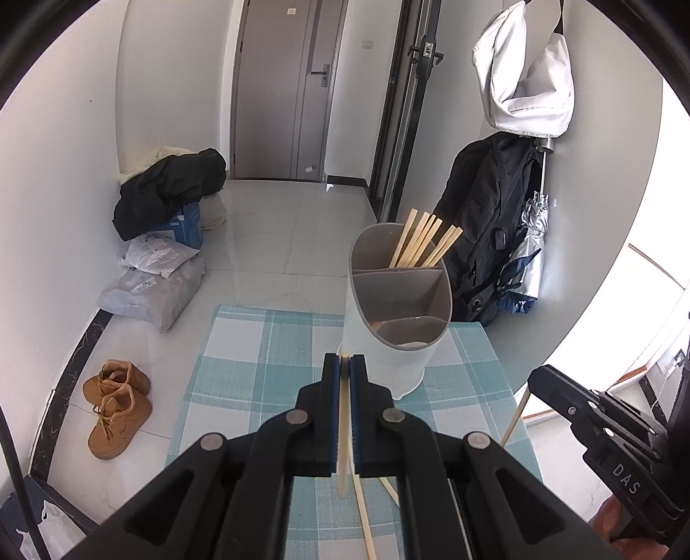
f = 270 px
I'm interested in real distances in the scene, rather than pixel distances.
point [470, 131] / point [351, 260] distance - 27.5 inches
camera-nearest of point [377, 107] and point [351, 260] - Point [351, 260]
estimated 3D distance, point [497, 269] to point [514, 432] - 11.8 inches
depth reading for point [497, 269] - 18.1 inches
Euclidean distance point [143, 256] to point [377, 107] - 80.5 inches
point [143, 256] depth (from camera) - 34.7 inches
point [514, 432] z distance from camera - 10.6 inches
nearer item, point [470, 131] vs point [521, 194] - Point [521, 194]
